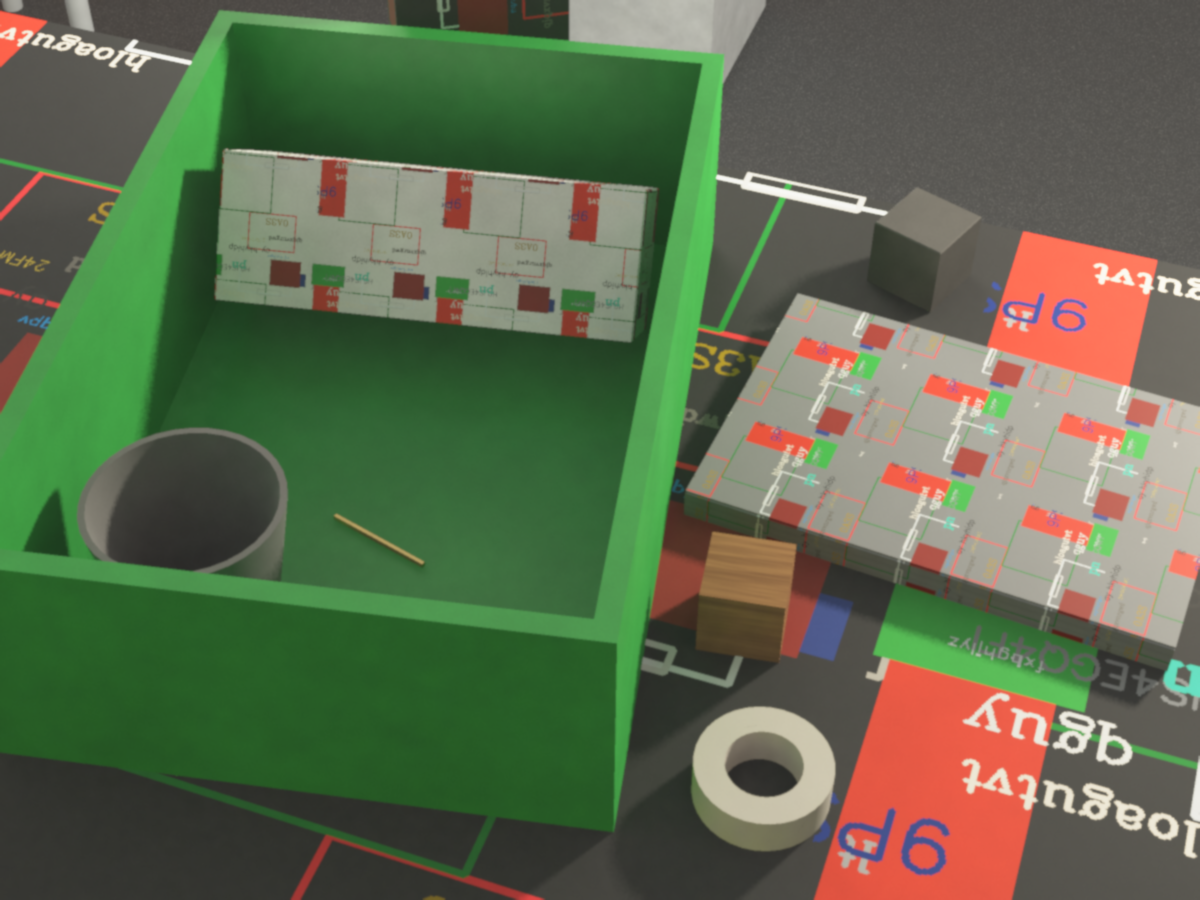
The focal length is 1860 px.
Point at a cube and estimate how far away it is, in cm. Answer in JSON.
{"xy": [745, 597], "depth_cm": 78.5}
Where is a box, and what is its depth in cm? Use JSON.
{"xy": [436, 244], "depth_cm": 89.1}
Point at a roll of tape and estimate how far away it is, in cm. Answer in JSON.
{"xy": [755, 812], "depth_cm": 73.0}
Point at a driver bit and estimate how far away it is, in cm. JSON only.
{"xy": [379, 540], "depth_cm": 84.8}
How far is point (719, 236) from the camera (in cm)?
101.5
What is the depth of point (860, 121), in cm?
256.4
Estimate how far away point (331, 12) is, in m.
2.75
